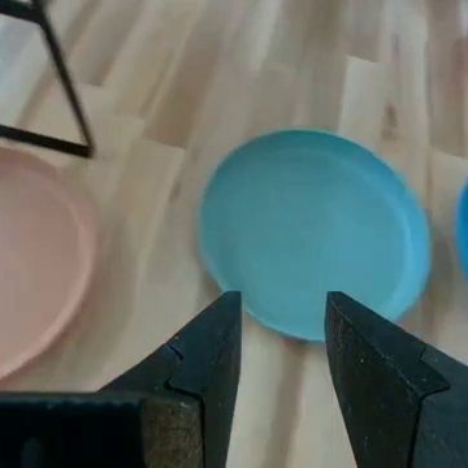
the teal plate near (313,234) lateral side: right
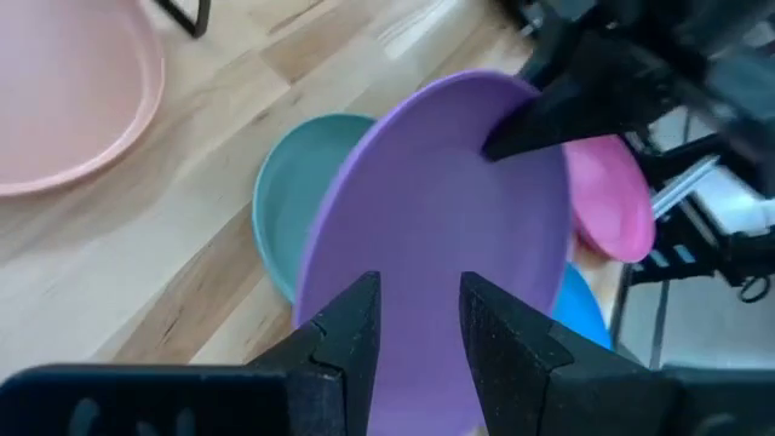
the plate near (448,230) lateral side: right
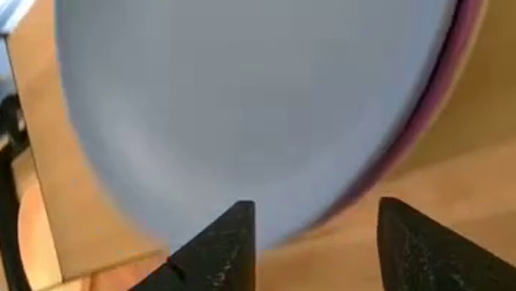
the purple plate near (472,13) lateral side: right
